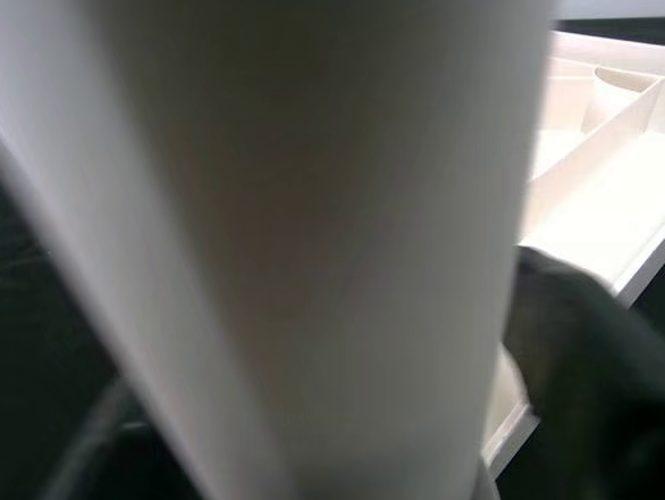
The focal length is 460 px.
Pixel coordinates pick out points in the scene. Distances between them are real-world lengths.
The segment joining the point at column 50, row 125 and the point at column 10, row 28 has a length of 1.5 cm.
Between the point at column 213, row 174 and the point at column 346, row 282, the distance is 2.6 cm.
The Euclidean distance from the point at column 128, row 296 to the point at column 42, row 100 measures 2.8 cm.
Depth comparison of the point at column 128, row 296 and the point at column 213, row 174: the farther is the point at column 128, row 296.
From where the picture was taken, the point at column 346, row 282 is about 6.1 cm away.
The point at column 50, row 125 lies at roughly 5.7 cm from the camera.
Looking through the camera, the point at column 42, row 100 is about 5.7 cm away.
